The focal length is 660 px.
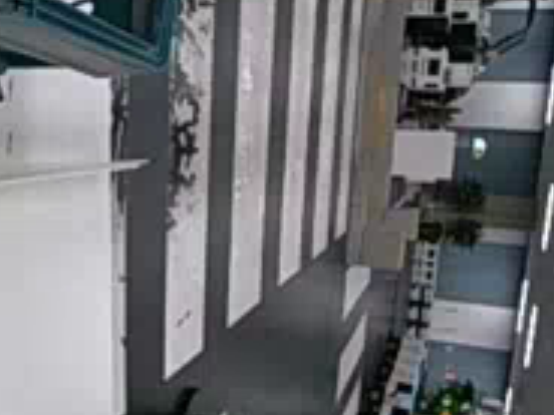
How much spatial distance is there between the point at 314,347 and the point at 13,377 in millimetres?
5255

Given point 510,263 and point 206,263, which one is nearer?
point 206,263

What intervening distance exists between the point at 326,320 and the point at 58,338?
558.3 centimetres

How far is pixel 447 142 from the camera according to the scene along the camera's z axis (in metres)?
8.715

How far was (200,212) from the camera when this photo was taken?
9.186 ft

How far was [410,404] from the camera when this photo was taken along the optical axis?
9862 mm

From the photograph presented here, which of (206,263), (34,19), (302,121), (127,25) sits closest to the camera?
(34,19)

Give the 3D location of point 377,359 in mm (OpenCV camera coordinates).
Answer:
(1686, 2573, 10968)

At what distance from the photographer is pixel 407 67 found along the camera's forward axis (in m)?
8.843

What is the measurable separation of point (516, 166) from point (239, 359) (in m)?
11.505

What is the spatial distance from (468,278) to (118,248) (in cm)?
1290.2

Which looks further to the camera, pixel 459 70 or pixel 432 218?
pixel 432 218

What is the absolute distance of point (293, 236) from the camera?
14.470ft

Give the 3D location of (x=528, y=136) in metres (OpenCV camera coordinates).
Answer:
(5.009, -1.389, 13.625)

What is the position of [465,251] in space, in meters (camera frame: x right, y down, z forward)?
(3.964, 0.952, 14.134)

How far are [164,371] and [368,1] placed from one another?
481.4 centimetres

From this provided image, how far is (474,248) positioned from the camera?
46.178 ft

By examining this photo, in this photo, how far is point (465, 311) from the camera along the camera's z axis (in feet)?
46.350

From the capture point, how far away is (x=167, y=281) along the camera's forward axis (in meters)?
2.513

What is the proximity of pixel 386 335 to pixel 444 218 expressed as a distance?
10.760 feet

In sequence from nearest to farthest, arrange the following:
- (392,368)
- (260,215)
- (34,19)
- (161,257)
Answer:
(34,19) → (161,257) → (260,215) → (392,368)

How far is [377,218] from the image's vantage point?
7262 mm

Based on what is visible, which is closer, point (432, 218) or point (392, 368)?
point (392, 368)
